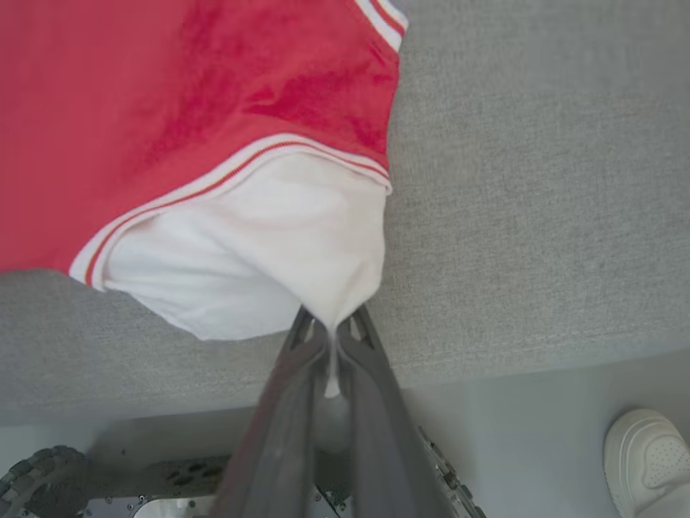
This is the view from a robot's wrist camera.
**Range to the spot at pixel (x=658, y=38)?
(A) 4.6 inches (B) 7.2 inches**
(B)

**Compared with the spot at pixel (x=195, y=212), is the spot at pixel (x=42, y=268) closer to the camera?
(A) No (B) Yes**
(A)

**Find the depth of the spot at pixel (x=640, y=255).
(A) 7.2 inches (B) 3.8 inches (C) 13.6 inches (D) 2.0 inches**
(A)

